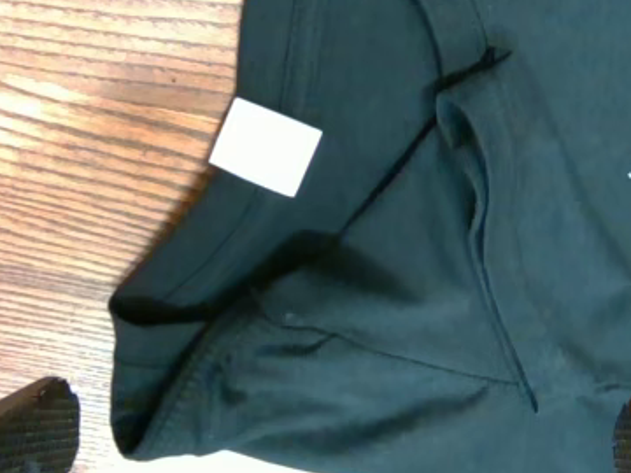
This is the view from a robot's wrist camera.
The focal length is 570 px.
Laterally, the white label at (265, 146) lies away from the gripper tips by 3 cm to the left.
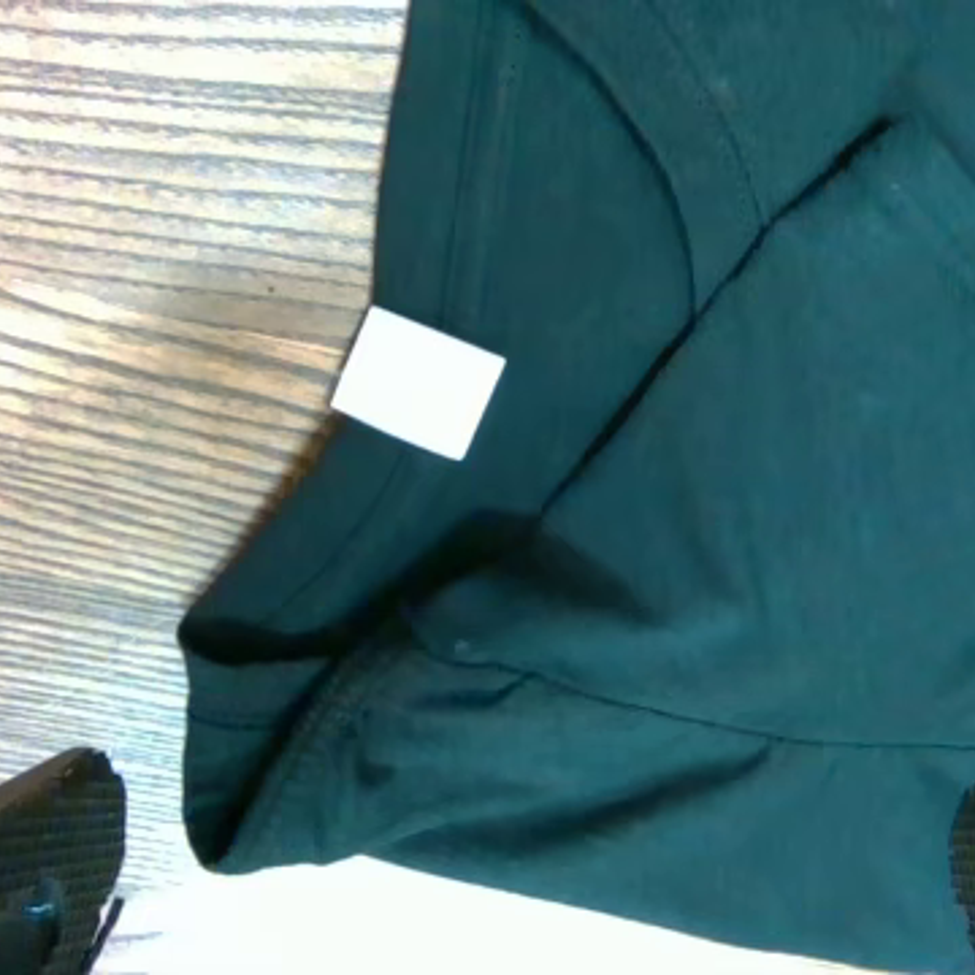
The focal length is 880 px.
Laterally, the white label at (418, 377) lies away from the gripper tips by 3 cm to the left.
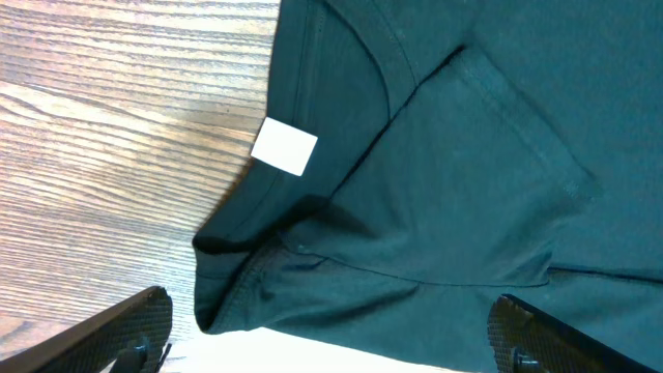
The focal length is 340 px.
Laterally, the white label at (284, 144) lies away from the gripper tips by 3 cm to the left.
